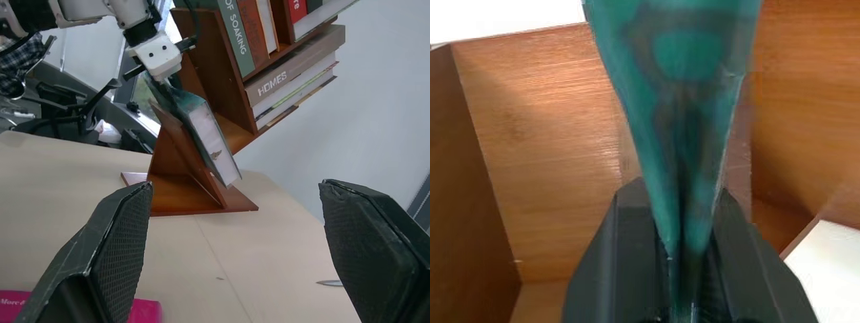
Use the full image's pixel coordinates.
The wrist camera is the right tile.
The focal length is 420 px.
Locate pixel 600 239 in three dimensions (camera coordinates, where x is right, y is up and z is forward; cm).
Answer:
(-0.7, -1.3, 6.8)

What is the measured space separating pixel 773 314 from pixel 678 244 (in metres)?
0.017

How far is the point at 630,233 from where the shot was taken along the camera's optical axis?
6.8cm

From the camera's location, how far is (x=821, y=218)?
12.40 inches

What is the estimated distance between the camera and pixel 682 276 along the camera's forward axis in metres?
0.070

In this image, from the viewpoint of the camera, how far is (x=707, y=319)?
0.067 metres

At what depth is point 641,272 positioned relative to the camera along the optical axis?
0.207 feet

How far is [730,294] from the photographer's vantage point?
0.062 meters

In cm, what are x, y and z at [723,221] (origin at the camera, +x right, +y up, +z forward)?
(1.3, -1.0, 7.1)

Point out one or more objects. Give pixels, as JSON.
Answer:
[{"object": "book", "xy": [670, 28]}]

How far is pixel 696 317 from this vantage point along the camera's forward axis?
0.070 m

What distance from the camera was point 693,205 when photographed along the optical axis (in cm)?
6.7
